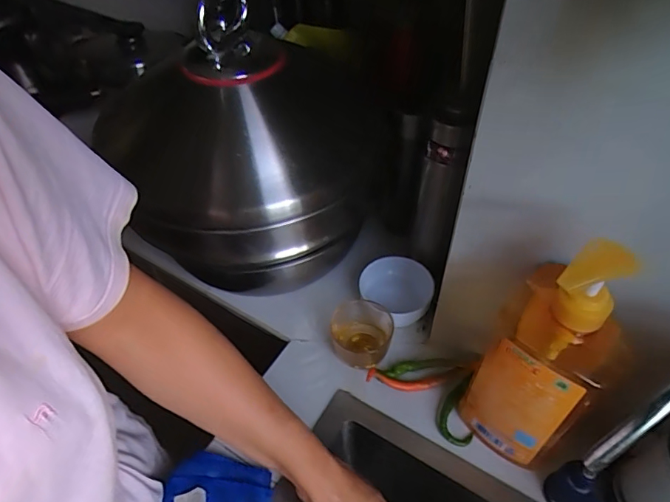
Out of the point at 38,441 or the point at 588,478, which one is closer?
the point at 38,441

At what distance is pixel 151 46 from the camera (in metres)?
0.803

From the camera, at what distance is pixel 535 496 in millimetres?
434

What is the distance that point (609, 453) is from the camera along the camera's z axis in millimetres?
225

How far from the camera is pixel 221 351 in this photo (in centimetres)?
38.1

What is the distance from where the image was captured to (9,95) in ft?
0.777

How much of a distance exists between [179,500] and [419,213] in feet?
1.284

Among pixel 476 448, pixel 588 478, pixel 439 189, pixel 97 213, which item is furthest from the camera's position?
pixel 439 189

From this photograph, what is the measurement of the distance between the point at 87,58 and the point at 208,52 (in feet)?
1.601

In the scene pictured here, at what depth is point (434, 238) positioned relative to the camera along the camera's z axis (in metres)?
0.571

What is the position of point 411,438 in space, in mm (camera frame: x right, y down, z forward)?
(78, 193, 480)

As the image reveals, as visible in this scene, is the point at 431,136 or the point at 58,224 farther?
the point at 431,136

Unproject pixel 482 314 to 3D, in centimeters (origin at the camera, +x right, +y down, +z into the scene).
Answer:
(14.3, 6.2, 45.1)

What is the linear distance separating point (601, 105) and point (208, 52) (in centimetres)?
34.6

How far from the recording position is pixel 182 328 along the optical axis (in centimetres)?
36.7

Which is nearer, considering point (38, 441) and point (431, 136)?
point (38, 441)

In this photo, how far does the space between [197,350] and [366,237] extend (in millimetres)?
337

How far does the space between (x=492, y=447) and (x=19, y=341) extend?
411 millimetres

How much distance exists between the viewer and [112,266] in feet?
1.023

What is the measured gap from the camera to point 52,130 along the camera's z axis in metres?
0.265

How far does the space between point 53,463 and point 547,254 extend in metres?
0.359

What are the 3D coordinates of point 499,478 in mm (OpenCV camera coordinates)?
(158, 219, 448)

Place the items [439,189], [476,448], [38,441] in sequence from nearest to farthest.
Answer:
[38,441]
[476,448]
[439,189]
